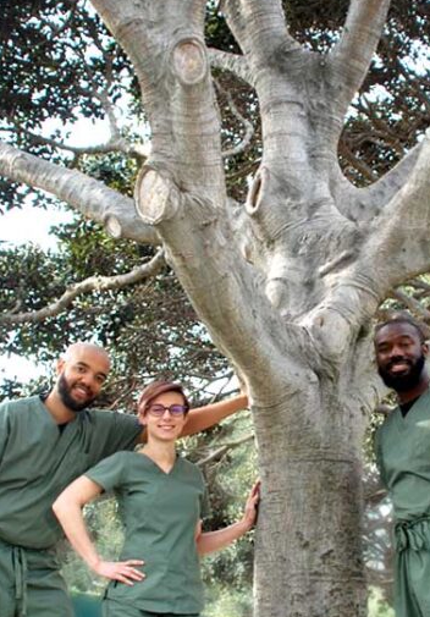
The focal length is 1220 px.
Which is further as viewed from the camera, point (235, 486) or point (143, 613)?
point (235, 486)

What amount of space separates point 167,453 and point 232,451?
982 cm

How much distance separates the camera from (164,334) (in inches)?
535

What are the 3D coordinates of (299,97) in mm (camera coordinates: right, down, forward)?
(514, -1278, 7397)

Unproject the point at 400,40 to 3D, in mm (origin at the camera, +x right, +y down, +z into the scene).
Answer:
(1906, -2758, 12544)

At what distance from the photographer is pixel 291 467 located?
19.2 ft

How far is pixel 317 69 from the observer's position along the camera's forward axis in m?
7.53

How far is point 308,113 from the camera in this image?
737 centimetres

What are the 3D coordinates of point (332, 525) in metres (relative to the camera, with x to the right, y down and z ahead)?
(0.56, 1.03, 5.77)

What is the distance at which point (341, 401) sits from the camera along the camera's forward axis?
19.9ft

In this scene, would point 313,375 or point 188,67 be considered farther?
point 313,375

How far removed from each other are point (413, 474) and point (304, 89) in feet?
9.77

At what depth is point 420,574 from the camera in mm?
5200

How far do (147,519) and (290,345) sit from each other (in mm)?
1047

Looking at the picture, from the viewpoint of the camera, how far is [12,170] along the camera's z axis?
7319 mm

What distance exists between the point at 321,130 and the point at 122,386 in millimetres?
6224

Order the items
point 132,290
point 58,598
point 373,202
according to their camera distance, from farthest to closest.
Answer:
point 132,290, point 373,202, point 58,598

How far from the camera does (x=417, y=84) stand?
41.4 ft

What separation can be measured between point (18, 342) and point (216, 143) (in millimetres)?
8709

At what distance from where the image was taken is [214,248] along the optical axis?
499cm

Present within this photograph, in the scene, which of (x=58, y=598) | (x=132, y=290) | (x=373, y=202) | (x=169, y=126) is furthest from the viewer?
(x=132, y=290)

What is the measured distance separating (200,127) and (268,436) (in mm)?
1656
